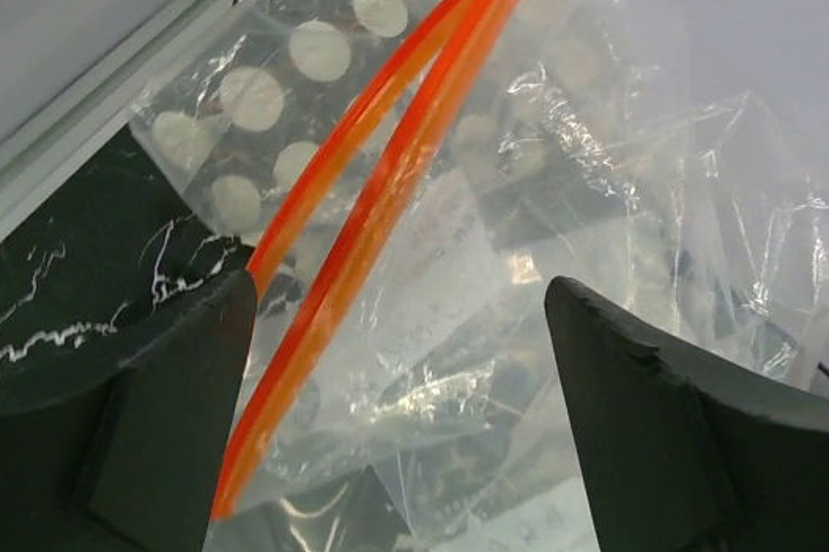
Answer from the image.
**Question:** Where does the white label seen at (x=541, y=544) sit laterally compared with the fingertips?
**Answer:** Right by 6.1 centimeters.

